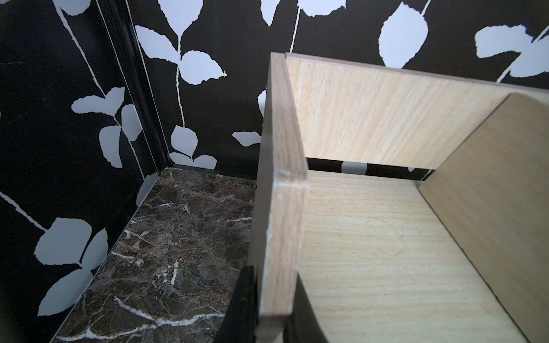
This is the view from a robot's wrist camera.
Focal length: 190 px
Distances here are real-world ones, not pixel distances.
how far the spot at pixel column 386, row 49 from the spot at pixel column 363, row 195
27 cm
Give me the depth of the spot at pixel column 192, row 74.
39 cm
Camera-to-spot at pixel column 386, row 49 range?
33 cm
